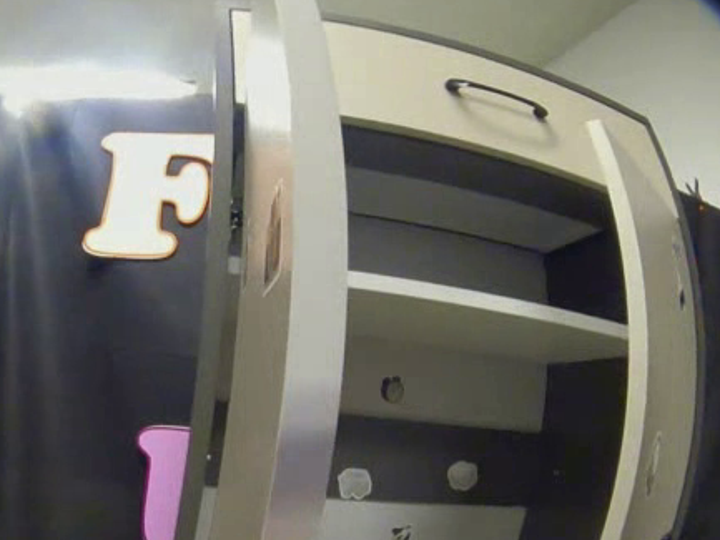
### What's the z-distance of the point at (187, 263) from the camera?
893mm

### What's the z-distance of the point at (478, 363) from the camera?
729mm

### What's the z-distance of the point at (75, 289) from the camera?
814mm

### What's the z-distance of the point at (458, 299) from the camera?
463mm

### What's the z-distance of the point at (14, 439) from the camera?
707mm

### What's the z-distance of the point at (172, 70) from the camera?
1054mm

